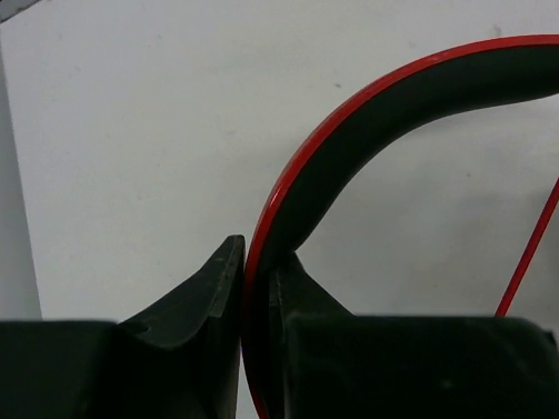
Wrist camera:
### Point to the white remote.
not in the image

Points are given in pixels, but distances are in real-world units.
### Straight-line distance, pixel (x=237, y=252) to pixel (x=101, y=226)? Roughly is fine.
0.33 m

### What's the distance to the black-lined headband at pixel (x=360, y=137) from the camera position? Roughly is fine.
0.12 m

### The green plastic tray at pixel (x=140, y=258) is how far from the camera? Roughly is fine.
no green plastic tray in view

